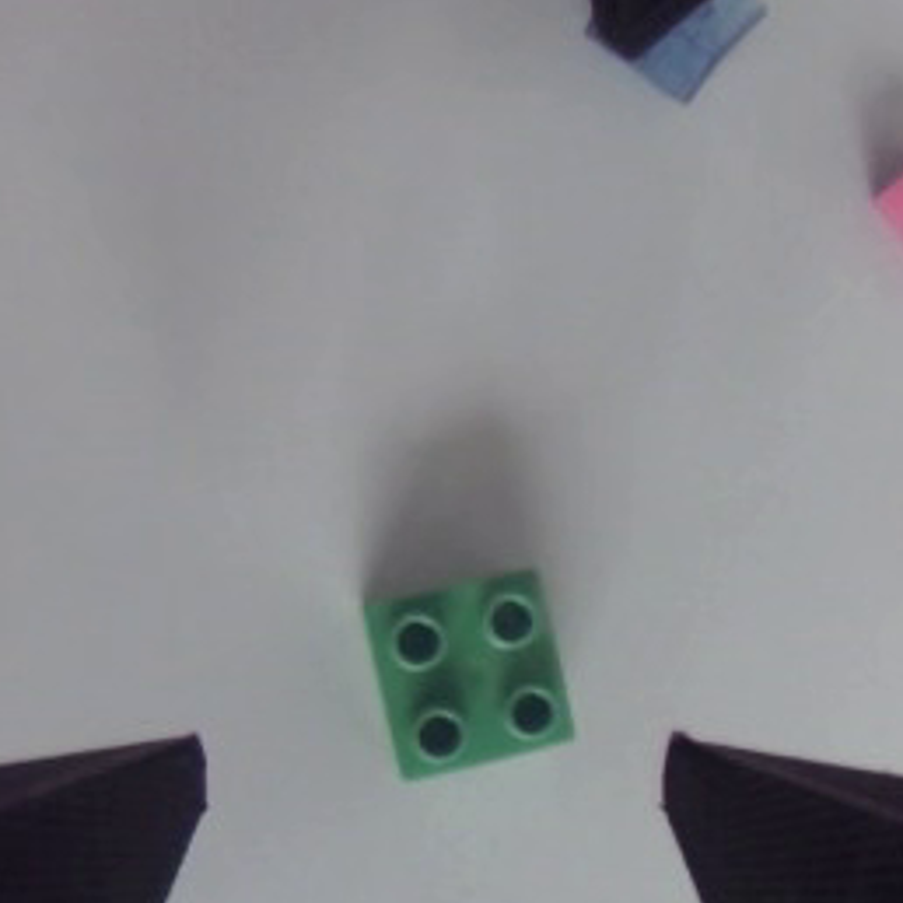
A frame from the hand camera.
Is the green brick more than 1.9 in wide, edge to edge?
Nope.

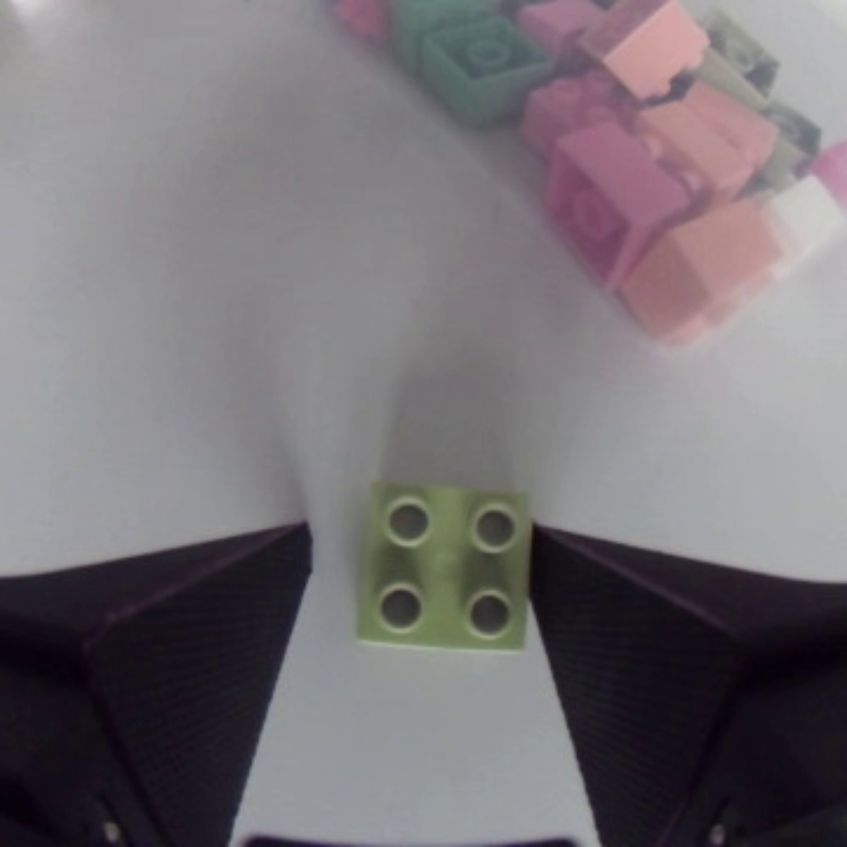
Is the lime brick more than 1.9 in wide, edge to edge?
Nope.

